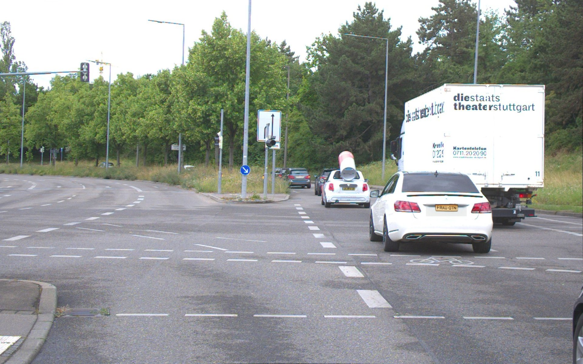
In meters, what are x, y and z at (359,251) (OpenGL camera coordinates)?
(1.26, -1.30, -18.67)

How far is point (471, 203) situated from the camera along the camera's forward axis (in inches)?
672

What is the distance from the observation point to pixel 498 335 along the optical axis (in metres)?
9.31

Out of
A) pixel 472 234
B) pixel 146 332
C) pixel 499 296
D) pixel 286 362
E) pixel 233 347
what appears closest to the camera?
pixel 286 362

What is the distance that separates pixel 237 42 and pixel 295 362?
55.1 metres

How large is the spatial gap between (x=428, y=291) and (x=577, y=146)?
194 feet

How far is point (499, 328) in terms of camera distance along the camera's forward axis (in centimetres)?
993

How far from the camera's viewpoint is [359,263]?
16.1m

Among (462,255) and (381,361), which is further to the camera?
(462,255)

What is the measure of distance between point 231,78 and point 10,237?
42.7m

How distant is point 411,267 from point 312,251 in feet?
10.9

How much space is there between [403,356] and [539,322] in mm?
2370

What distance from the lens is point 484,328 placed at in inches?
383

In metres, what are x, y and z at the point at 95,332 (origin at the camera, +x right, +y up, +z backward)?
(-1.73, -1.36, -9.24)

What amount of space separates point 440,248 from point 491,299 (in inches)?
308

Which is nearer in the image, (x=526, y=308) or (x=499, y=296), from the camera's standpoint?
(x=526, y=308)

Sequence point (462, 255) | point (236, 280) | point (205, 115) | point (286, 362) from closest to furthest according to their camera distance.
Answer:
1. point (286, 362)
2. point (236, 280)
3. point (462, 255)
4. point (205, 115)

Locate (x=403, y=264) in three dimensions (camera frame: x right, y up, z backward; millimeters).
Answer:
(1775, -1330, -16209)

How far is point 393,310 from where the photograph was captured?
10.8 metres

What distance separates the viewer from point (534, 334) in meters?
9.50

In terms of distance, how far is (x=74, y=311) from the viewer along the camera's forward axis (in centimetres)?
1049

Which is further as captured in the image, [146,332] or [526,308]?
[526,308]

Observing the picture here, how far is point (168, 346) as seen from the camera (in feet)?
28.2
